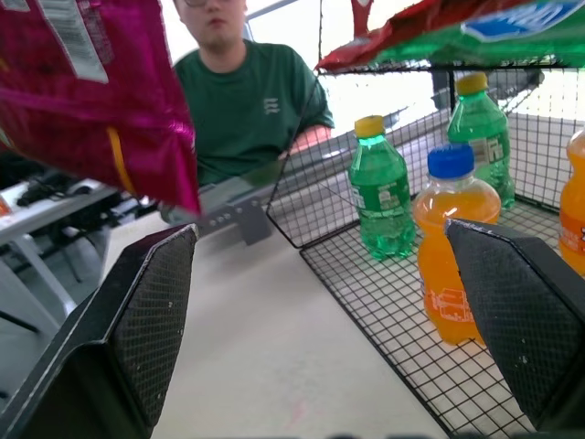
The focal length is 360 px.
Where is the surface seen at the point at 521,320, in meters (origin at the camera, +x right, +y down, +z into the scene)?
(0.046, 0.021, 0.070)

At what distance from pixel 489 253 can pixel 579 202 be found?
258 mm

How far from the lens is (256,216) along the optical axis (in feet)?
1.640

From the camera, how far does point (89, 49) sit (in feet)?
0.571

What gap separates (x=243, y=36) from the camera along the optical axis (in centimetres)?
88.2

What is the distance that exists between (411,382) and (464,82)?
295mm

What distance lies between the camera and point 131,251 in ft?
0.244

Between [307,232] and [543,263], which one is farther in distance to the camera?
[307,232]

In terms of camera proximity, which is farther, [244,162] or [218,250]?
[244,162]

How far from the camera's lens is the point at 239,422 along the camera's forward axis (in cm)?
27.9

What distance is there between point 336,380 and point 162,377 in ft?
0.810

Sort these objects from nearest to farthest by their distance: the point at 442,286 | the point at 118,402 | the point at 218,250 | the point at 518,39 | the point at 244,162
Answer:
1. the point at 118,402
2. the point at 518,39
3. the point at 442,286
4. the point at 218,250
5. the point at 244,162

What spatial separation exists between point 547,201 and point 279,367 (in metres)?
0.351

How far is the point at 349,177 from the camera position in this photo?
1.232 ft

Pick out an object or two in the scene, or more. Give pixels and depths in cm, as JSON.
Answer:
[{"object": "green shirt", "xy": [251, 104], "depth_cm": 95.8}]

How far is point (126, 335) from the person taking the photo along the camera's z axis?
61 mm

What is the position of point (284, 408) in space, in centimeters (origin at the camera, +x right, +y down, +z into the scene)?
(-0.3, 15.0, 27.8)

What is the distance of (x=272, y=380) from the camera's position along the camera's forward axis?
0.304 metres
